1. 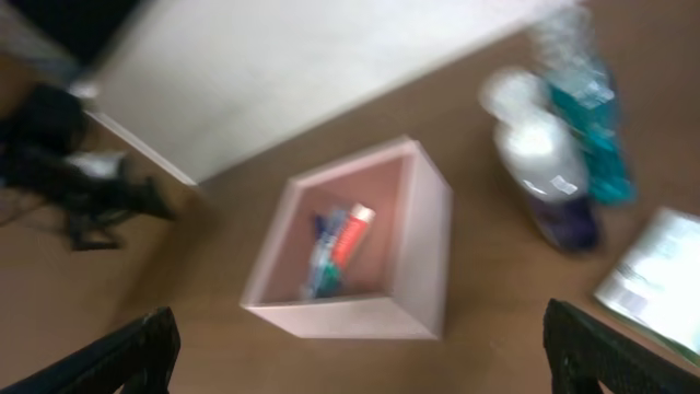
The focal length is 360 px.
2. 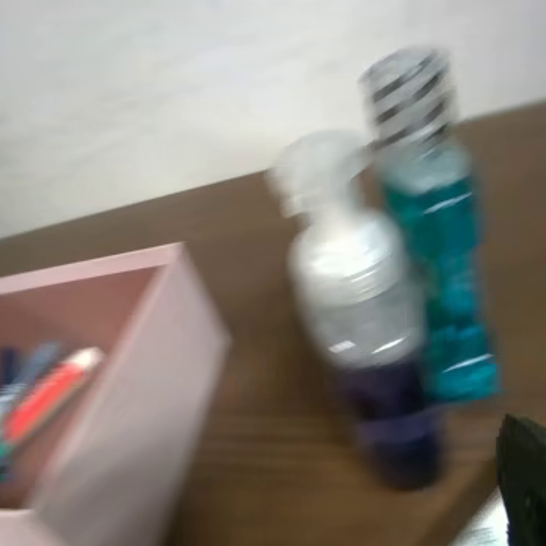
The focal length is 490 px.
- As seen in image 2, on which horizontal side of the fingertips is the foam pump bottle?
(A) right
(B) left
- A
